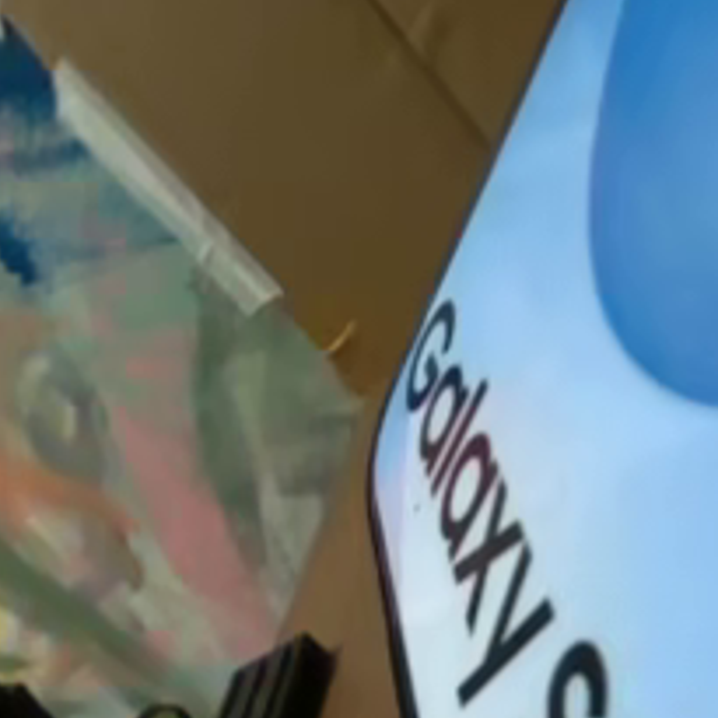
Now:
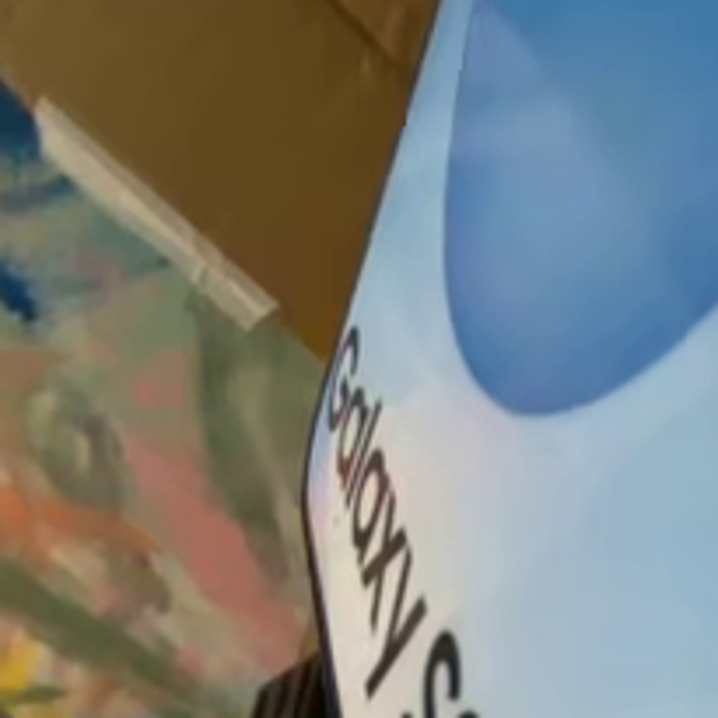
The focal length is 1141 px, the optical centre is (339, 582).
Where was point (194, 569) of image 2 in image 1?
[171, 549]
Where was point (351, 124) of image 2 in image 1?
[372, 116]
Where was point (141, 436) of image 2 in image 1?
[131, 411]
